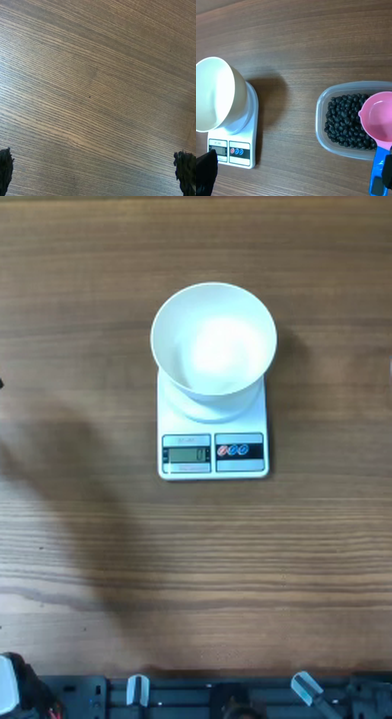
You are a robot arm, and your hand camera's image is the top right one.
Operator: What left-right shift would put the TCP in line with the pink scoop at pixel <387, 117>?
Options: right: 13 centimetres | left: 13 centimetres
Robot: right: 13 centimetres
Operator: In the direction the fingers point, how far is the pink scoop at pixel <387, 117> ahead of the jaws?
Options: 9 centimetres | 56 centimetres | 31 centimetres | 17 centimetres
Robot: 17 centimetres
